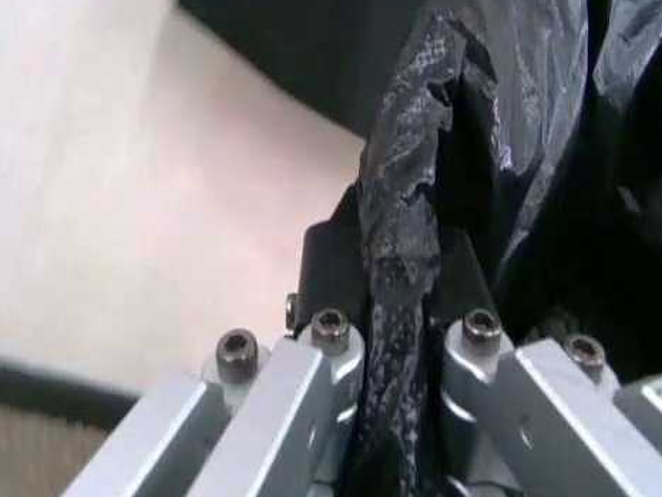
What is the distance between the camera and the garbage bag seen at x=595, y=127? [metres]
roughly 0.139 metres
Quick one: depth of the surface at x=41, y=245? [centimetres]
roughly 42.3 centimetres
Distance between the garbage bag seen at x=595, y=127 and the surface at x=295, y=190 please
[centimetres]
roughly 33.3 centimetres
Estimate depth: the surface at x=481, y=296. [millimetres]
roughly 97 millimetres
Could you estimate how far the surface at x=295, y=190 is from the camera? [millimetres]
roughly 451 millimetres
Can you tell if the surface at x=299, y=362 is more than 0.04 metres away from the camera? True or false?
true
